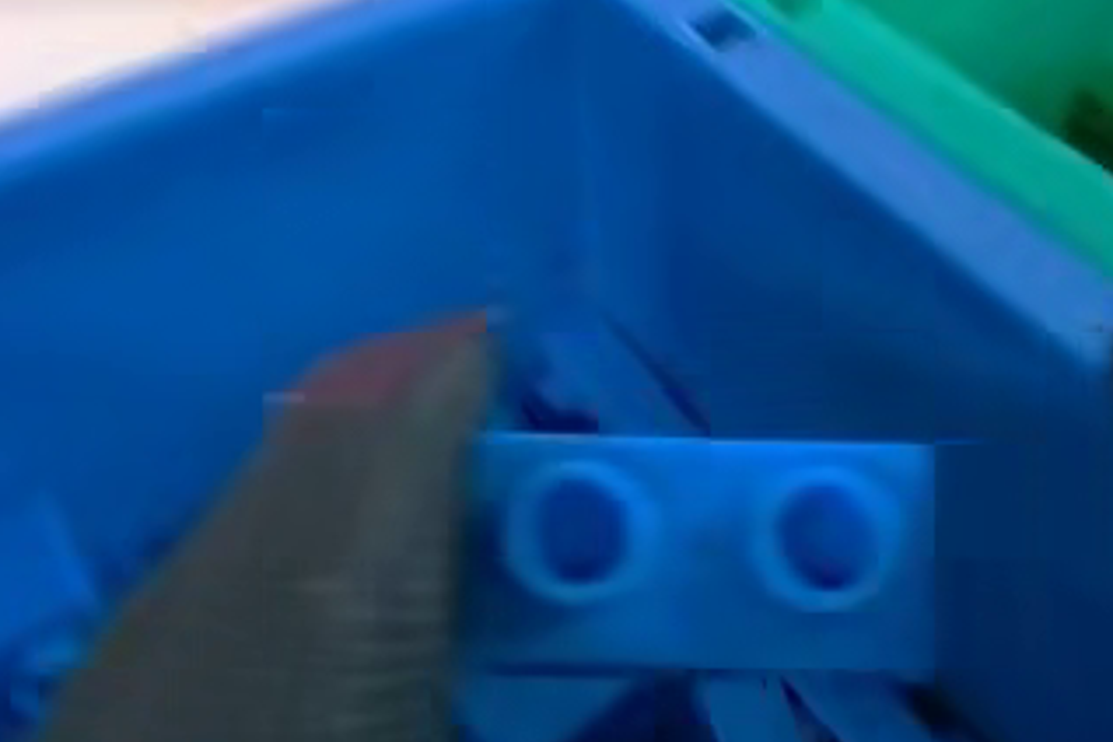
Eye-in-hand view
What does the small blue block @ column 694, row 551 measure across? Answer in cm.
1.6 centimetres
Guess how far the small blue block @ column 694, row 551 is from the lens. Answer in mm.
97 millimetres
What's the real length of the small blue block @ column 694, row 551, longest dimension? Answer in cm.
3.3 centimetres
